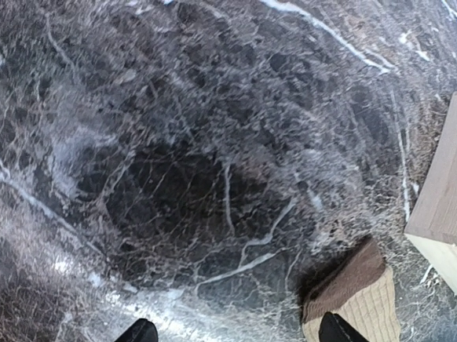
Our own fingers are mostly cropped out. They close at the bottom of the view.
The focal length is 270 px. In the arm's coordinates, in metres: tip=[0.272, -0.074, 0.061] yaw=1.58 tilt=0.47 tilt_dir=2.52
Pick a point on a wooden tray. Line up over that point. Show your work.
Wooden tray: at (447, 227)
Going straight down, the gripper lands at: (211, 283)
Gap right in the picture ≈ 0.154 m
Gap up in the picture ≈ 0.023 m
Picture right, in the arm's axes = (cos(yaw), sin(yaw)) = (cos(1.58), sin(1.58)) = (-0.009, 1.000)
Picture up, in the arm's axes = (-sin(yaw), cos(yaw)) = (-1.000, -0.009)
Move = gap right · picture right + gap up · picture up = 0.154 · (-0.009, 1.000) + 0.023 · (-1.000, -0.009) = (-0.024, 0.154) m
New position = tip + move = (0.272, -0.074) + (-0.024, 0.154) = (0.248, 0.080) m
Length of the move = √((-0.024)² + 0.154²) = 0.156 m
Lined up before moving (within 0.02 m)? 0.156 ≥ 0.02, so no
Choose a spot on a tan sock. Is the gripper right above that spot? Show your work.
Tan sock: at (357, 292)
Going straight down, the gripper lands at: (211, 283)
Gap right in the picture ≈ 0.099 m
Gap up in the picture ≈ -0.022 m
Picture right, in the arm's axes = (cos(yaw), sin(yaw)) = (cos(1.58), sin(1.58)) = (-0.009, 1.000)
Picture up, in the arm's axes = (-sin(yaw), cos(yaw)) = (-1.000, -0.009)
Move = gap right · picture right + gap up · picture up = 0.099 · (-0.009, 1.000) + (-0.022) · (-1.000, -0.009) = (0.021, 0.099) m
New position = tip + move = (0.272, -0.074) + (0.021, 0.099) = (0.293, 0.025) m
Length of the move = √(0.021² + 0.099²) = 0.101 m
Lined up (within 0.02 m)? 0.101 ≥ 0.02, so no
